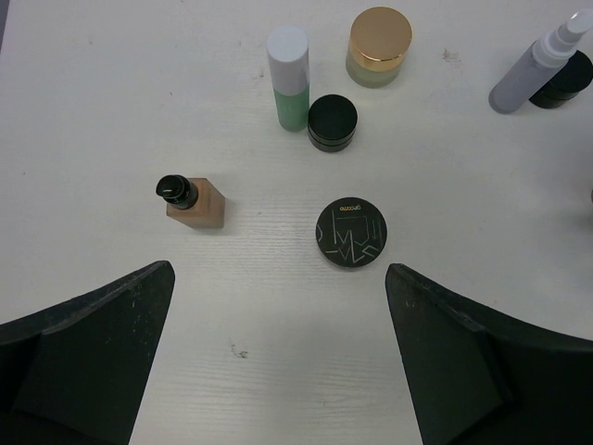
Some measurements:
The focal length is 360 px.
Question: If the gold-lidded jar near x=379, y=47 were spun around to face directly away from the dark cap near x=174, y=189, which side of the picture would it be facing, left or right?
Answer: right

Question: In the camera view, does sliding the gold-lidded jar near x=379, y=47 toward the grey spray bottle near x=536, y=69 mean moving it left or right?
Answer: right

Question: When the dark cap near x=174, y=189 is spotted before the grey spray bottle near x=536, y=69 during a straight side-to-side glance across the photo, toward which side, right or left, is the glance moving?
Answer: right

